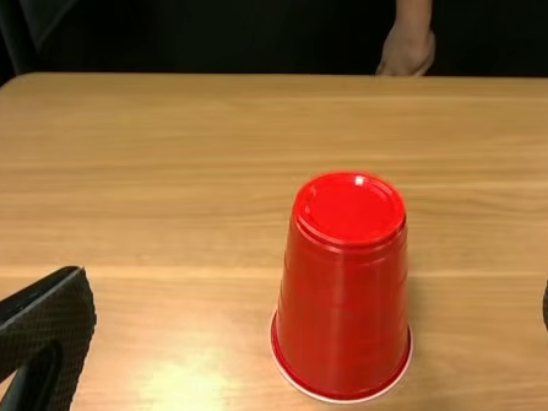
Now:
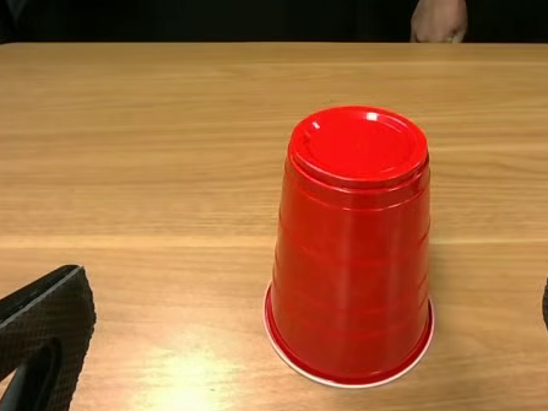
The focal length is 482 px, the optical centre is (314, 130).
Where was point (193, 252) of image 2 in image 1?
[208, 282]
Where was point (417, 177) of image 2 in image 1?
[397, 236]
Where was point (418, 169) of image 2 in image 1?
[398, 230]
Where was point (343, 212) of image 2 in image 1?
[336, 267]
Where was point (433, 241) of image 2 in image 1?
[413, 274]
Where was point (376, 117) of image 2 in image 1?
[363, 181]
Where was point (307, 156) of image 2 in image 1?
[307, 219]
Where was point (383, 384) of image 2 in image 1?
[368, 400]
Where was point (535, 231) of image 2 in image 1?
[503, 265]
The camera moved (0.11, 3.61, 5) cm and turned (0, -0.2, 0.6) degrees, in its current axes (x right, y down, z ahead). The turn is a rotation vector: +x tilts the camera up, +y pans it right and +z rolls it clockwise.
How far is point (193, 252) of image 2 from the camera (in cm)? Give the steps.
Match in image 1: (208, 282)
Lens distortion: small
Corrected for the turn = (208, 282) rotated by (0, 0.2, -0.6) degrees = (211, 283)
Disparity in y = 283 - 252 = 31 px
Pixels from centre = 283 - 130 = 153 px
Depth = (focal length * move down - pixels from centre * move ahead) / disparity = (482 * 3.61 - 153 * 5) / 31 = (1740.02 - 765) / 31 = 975.02 / 31 = 31.5 cm
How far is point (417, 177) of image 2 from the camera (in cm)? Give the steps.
Match in image 1: (397, 236)
Lens distortion: small
Corrected for the turn = (397, 236) rotated by (0, 0.2, -0.6) degrees = (400, 235)
Disparity in y = 235 - 177 = 58 px
Pixels from centre = 235 - 130 = 105 px
Depth = (focal length * move down - pixels from centre * move ahead) / disparity = (482 * 3.61 - 105 * 5) / 58 = (1740.02 - 525) / 58 = 1215.02 / 58 = 20.9 cm
